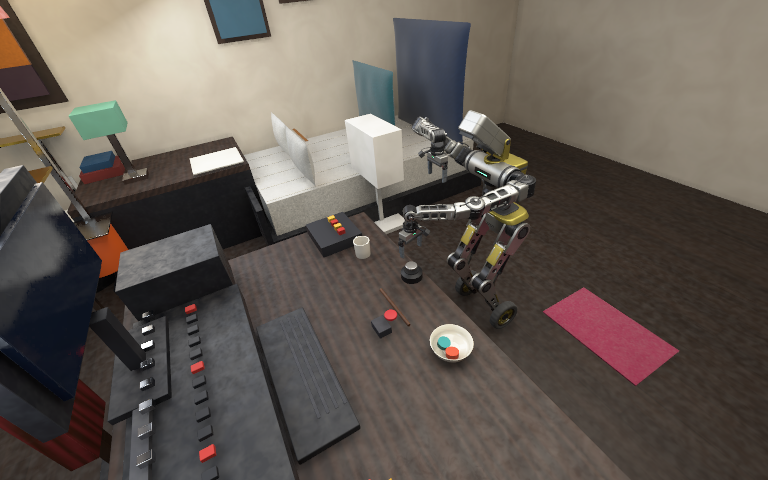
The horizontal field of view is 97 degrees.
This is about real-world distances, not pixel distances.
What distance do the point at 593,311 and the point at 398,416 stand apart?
1838mm

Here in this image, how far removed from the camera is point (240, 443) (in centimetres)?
104.1

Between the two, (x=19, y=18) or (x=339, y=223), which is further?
(x=19, y=18)

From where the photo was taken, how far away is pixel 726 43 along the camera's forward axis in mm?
2955

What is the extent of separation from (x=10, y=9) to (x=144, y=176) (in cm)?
138.4

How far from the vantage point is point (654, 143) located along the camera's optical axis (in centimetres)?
369.9

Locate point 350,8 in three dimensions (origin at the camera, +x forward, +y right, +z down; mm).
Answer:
(3575, -350, -2415)

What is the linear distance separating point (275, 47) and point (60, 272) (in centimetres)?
316.5

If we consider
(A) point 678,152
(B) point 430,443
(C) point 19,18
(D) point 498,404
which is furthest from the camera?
(A) point 678,152

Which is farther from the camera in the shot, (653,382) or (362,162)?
(362,162)

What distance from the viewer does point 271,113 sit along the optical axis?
3.544 m

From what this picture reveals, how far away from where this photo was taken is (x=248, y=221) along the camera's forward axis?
3.305m

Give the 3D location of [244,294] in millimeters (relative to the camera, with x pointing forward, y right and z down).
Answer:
(1742, -709, 277)

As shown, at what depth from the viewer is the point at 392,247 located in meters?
1.951

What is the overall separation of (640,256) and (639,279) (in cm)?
29.9

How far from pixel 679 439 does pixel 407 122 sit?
3570 millimetres

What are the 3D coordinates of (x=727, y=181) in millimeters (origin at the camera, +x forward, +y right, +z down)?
(3273, 3280, -559)

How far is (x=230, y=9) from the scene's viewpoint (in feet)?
10.044

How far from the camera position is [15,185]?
100.1cm

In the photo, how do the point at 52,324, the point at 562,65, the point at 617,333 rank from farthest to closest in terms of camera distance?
1. the point at 562,65
2. the point at 617,333
3. the point at 52,324

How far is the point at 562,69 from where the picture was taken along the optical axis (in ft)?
14.128

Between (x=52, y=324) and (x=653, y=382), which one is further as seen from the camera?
(x=653, y=382)

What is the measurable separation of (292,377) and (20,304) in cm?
80.7
